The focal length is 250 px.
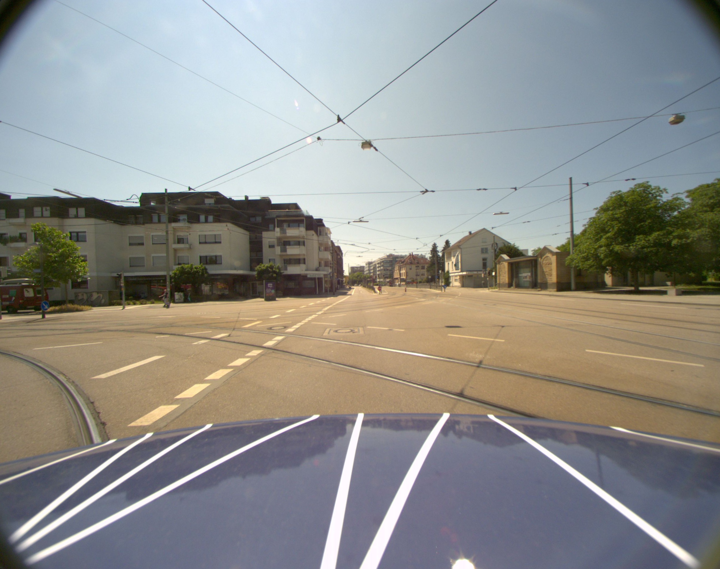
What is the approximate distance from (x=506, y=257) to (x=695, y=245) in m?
20.0

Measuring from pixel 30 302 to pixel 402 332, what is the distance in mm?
32389

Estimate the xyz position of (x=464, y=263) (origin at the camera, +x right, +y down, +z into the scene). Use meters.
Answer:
(24.85, -5.73, 61.22)

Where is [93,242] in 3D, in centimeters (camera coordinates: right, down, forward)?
(-3146, -524, 2969)

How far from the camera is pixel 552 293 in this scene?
1133 inches

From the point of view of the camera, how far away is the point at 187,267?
28.1 m

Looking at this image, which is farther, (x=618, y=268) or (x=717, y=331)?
(x=618, y=268)

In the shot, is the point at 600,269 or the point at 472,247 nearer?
the point at 600,269

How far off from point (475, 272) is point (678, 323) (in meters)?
45.6

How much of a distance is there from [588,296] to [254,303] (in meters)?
32.3

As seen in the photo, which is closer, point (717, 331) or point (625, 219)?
point (717, 331)

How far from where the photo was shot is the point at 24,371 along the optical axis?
5.57m

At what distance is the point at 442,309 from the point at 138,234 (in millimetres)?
39425

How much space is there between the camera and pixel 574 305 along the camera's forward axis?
626 inches

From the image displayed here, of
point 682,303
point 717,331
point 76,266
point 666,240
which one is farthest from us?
point 76,266

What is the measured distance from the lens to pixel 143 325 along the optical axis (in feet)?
39.4

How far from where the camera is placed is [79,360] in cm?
631

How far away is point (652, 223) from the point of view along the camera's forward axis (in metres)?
21.7

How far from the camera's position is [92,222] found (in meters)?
29.6

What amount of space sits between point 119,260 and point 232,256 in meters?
14.0

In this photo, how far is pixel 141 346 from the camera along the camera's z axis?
7631 millimetres

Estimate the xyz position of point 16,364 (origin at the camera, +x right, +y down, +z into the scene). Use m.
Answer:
(-8.30, 1.85, 6.09)

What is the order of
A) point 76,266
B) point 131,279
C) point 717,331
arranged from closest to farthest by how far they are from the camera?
point 717,331 < point 76,266 < point 131,279
